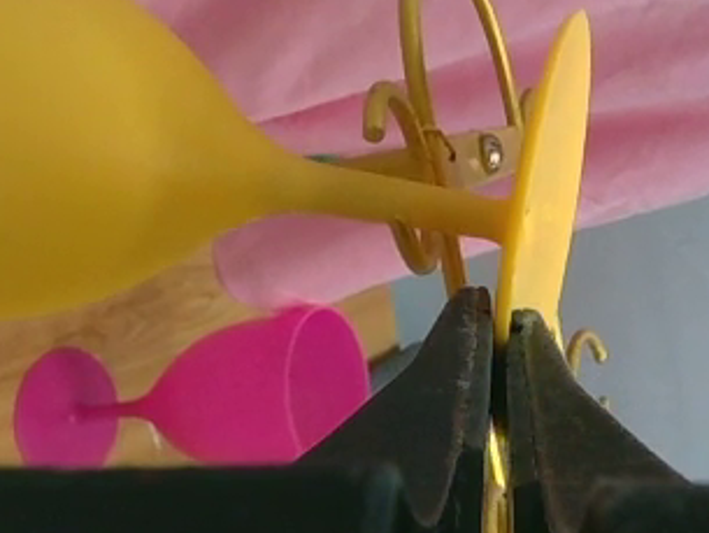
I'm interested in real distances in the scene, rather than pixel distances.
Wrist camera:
Prompt: What's the length of the vector from the spot at (x=119, y=441) to the spot at (x=10, y=29)?
Response: roughly 48.0 centimeters

Prompt: What's the camera depth reading for the spot at (x=10, y=29)?
Response: roughly 12.3 centimeters

Prompt: What's the as-the-crow-flies distance from the spot at (x=610, y=459) to the spot at (x=219, y=338)?
Response: roughly 40.0 centimeters

